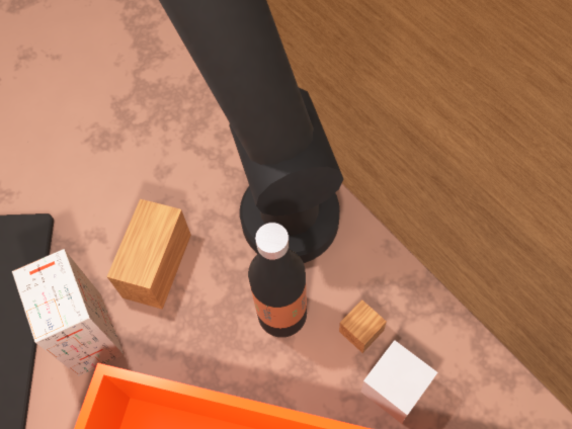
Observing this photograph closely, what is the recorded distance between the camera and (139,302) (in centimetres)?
89.1

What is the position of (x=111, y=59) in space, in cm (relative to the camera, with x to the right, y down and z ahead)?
(-25.5, -22.8, 105.6)

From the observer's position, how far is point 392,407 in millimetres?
790

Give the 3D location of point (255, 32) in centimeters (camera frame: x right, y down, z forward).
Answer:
(-2.3, -13.7, 54.0)

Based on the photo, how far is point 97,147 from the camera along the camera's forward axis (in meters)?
0.992

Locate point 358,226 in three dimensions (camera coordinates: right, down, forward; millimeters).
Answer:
(93, 15, 927)

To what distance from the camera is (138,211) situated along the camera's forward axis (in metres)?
0.864

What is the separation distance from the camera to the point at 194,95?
40.27 inches

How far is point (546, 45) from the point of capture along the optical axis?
213.9 centimetres

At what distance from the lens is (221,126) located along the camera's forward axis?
99.9 centimetres

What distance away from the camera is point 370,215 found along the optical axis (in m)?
0.934

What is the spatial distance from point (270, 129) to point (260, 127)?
0.034ft

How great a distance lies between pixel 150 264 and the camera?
834 millimetres
